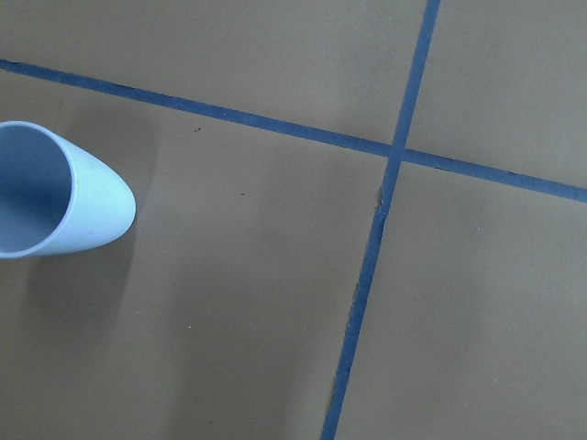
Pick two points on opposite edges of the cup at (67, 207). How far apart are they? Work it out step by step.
True span ≈ 6.8 cm
Edge pixels: (67, 141), (67, 252)
Span in the image = 252 - 141 = 111 px
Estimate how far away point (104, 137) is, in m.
0.348
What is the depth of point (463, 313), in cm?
31.6
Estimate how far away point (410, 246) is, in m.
0.324
